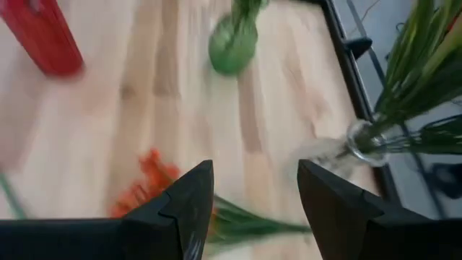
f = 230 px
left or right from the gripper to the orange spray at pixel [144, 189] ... left
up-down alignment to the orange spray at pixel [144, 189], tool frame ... 0.110m down
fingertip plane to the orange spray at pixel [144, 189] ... 0.143m
